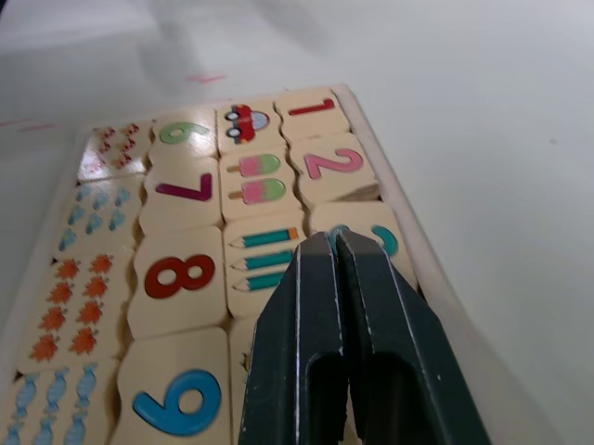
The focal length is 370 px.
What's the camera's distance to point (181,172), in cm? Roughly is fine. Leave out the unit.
14
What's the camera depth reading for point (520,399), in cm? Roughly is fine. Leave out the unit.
8
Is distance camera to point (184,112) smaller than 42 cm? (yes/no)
yes
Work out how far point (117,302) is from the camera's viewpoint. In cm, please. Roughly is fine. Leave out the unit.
11
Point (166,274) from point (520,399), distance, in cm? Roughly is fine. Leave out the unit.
10
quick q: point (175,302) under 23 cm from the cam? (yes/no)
yes
